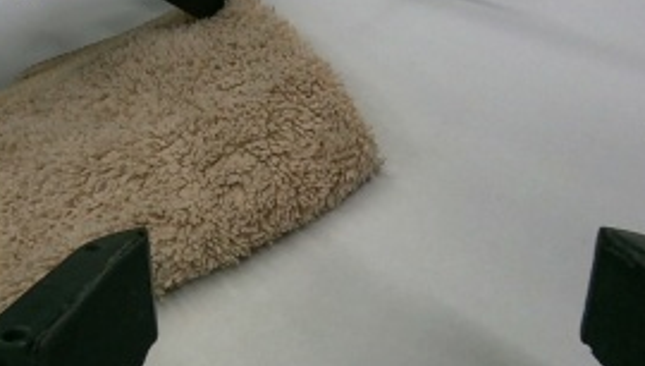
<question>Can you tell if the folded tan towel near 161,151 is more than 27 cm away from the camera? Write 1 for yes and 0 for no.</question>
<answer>0</answer>
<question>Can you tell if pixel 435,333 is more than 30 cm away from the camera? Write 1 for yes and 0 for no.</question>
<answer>0</answer>
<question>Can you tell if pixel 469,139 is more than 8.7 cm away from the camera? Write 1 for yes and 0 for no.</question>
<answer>1</answer>
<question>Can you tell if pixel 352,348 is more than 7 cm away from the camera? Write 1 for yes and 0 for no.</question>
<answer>1</answer>
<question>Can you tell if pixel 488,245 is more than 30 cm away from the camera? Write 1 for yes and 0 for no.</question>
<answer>0</answer>
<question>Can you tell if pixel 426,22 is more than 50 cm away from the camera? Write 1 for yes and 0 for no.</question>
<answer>0</answer>
